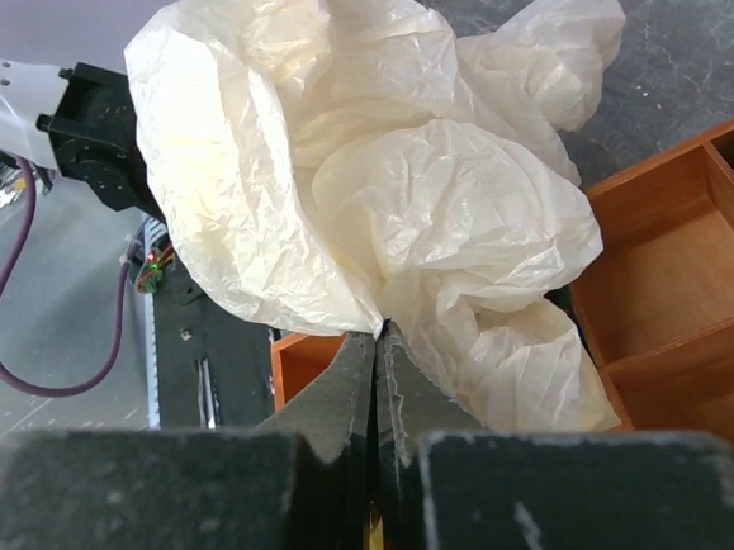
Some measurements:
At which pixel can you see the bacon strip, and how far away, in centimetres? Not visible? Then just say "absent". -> absent
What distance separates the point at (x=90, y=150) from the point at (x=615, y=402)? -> ~38.0 centimetres
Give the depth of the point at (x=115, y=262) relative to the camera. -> 56.6 centimetres.
